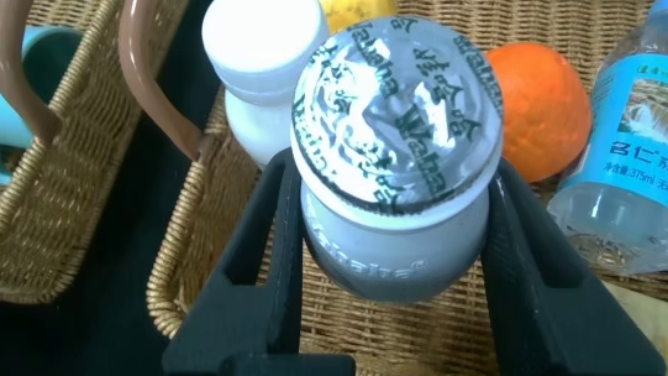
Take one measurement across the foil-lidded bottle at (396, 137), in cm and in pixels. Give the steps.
Actual span ≈ 6.4 cm
Endpoints: (396, 16), (396, 302)
Span in the image = 302 - 16 = 286 px
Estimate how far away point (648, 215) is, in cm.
18.7
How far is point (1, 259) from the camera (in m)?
0.21
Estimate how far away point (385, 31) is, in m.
0.07
